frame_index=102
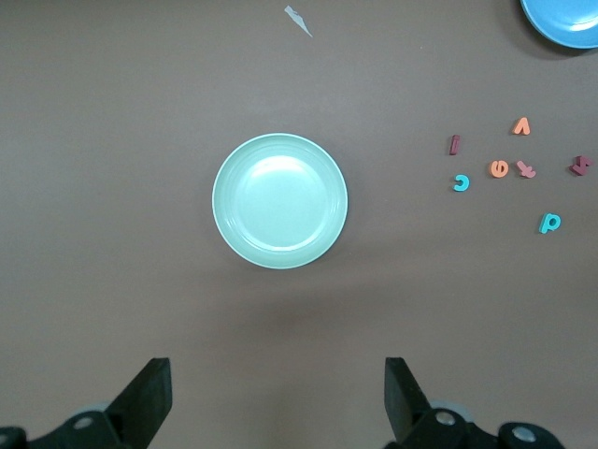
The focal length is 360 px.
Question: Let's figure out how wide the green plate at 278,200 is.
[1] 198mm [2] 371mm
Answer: 1

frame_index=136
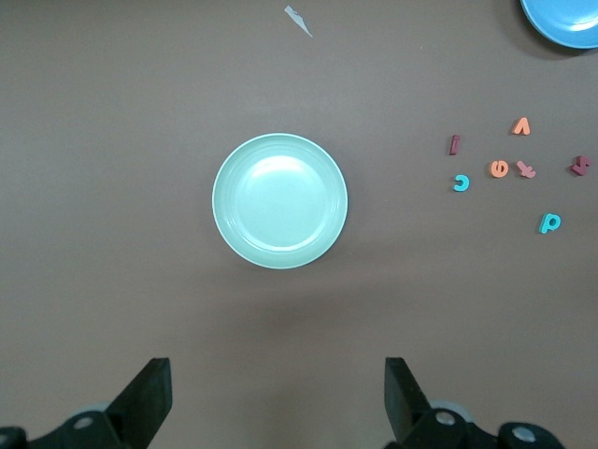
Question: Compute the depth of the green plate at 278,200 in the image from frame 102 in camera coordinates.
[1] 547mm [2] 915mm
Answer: 1

